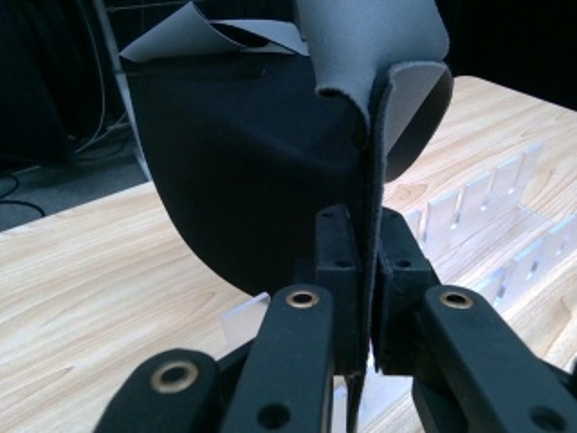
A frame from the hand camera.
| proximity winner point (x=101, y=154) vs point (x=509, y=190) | point (x=509, y=190) |
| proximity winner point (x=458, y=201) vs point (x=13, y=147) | point (x=458, y=201) |
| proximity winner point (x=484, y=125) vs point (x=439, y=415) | point (x=439, y=415) |
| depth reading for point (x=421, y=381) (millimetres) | 76 |
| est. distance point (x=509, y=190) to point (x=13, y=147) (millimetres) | 1668 |
